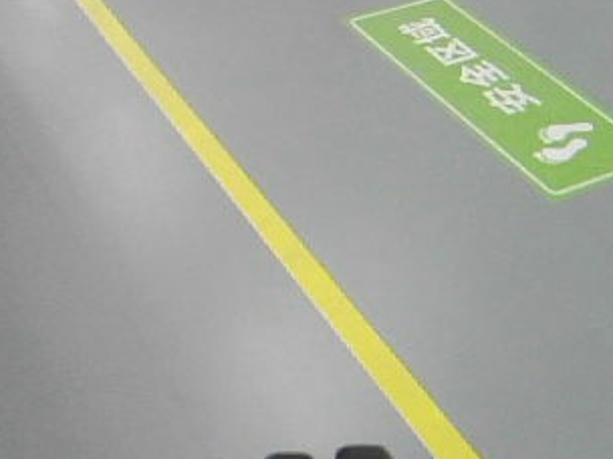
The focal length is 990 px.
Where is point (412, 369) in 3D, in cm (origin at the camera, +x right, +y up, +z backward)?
(15.4, -20.5, -144.3)

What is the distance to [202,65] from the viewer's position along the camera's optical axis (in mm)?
2131

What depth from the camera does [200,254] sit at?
1642 millimetres

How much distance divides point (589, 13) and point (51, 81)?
1.097 m

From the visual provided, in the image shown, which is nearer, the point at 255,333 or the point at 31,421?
the point at 31,421

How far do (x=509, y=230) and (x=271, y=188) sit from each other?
16.76 inches

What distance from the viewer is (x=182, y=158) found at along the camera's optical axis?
1862 mm

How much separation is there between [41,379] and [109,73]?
0.871m

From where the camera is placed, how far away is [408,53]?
7.156 feet

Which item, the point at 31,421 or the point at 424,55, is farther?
the point at 424,55

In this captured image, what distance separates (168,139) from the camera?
75.23 inches

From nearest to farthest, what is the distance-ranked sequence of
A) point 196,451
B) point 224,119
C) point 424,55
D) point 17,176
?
point 196,451
point 17,176
point 224,119
point 424,55

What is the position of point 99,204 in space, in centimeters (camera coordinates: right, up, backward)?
(-36.0, 4.3, -174.7)

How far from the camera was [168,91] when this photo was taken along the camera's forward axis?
2046 millimetres

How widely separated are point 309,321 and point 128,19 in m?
1.074

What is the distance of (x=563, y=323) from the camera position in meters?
1.519

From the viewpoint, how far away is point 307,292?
1.571m

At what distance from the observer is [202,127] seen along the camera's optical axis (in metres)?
1.944

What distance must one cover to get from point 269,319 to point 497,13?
2.854 feet

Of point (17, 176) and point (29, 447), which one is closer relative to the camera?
point (29, 447)

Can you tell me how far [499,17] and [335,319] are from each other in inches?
31.96

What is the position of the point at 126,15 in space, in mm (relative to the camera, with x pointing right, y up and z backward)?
(-411, 488, -2306)

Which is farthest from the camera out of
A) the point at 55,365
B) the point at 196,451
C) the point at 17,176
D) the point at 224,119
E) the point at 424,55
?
the point at 424,55
